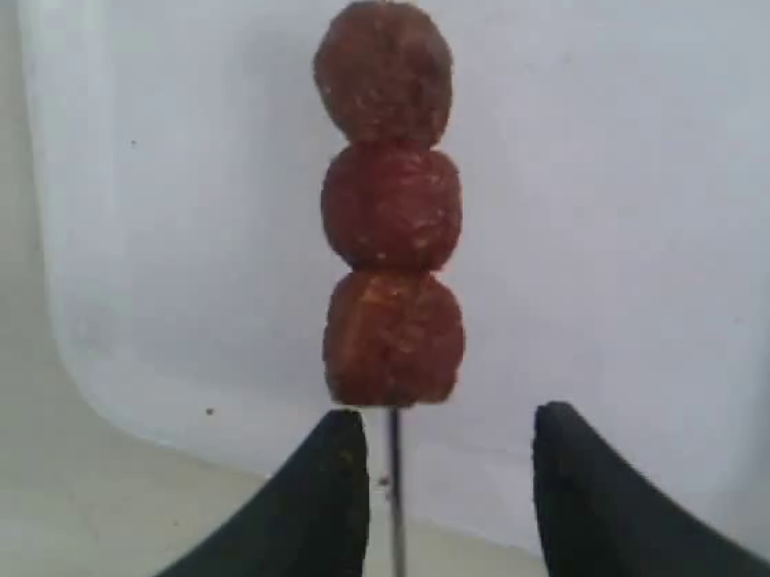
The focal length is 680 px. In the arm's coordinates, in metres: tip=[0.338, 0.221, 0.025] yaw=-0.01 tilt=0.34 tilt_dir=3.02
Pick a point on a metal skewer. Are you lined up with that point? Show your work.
Metal skewer: pixel (394, 515)
Where the gripper would land: (496, 370)
Offset right in the picture: about -0.025 m
Offset up in the picture: about -0.044 m
Picture right, in the arm's axes = (cos(yaw), sin(yaw)) = (cos(-0.01), sin(-0.01)) = (1.000, -0.010)
Picture up, in the arm's axes = (-sin(yaw), cos(yaw)) = (0.010, 1.000)
Move = offset right * picture right + offset up * picture up = -0.025 * (1.000, -0.010) + (-0.044) * (0.010, 1.000) = (-0.025, -0.044) m
Target = tip + move = (0.338, 0.221) + (-0.025, -0.044) = (0.313, 0.177) m
Length of the move = sqrt((-0.025)^2 + (-0.044)^2) = 0.051 m
Lined up (within 0.02 m)? 0.051 >= 0.02, so no
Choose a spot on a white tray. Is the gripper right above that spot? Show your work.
White tray: pixel (661, 240)
Where the gripper would land: (496, 370)
Offset right in the picture: about 0.032 m
Offset up in the picture: about 0.034 m
Picture right, in the arm's axes = (cos(yaw), sin(yaw)) = (cos(-0.01), sin(-0.01)) = (1.000, -0.010)
Picture up, in the arm's axes = (-sin(yaw), cos(yaw)) = (0.010, 1.000)
Move = offset right * picture right + offset up * picture up = 0.032 * (1.000, -0.010) + 0.034 * (0.010, 1.000) = (0.032, 0.034) m
Target = tip + move = (0.338, 0.221) + (0.032, 0.034) = (0.370, 0.255) m
Length of the move = sqrt(0.032^2 + 0.034^2) = 0.047 m
Lined up (within 0.02 m)? 0.047 >= 0.02, so no
